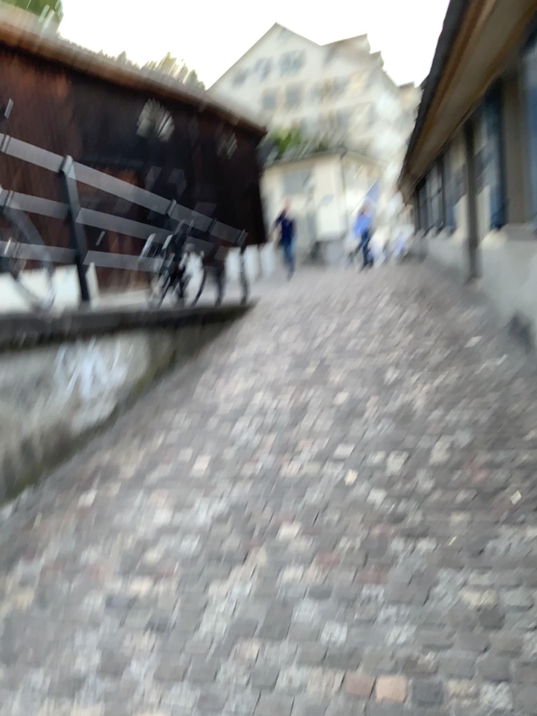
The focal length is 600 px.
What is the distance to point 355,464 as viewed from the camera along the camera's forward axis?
326cm

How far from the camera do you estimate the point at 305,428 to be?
12.8 feet

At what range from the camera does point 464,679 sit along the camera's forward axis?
170 cm

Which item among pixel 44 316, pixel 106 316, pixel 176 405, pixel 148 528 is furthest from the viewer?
pixel 176 405

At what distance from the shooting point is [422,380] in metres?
4.53

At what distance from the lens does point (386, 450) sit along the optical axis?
3395 millimetres

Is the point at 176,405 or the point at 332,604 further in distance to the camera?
the point at 176,405

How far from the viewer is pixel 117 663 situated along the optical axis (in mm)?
1949

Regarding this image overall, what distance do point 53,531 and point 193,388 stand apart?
2.15 metres

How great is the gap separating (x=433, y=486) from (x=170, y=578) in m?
1.33

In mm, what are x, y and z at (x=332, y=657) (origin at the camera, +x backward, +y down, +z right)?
(-1857, 958, 205)

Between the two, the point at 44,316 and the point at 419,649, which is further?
the point at 44,316

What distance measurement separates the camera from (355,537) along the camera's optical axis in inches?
100

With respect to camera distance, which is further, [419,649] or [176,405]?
[176,405]

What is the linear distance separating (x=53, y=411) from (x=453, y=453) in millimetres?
2350

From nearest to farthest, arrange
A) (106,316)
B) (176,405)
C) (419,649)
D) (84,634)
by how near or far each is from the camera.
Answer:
(419,649) < (84,634) < (106,316) < (176,405)

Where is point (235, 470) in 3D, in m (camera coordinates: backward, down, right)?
(-3.37, 0.68, -0.18)

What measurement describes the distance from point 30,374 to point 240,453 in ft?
4.24

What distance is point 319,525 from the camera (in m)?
2.67

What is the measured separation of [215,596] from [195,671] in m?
0.39

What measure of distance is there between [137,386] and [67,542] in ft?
7.18

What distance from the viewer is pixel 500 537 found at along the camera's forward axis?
2414mm

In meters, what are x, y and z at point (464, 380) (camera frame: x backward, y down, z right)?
(-4.40, 0.22, 1.46)
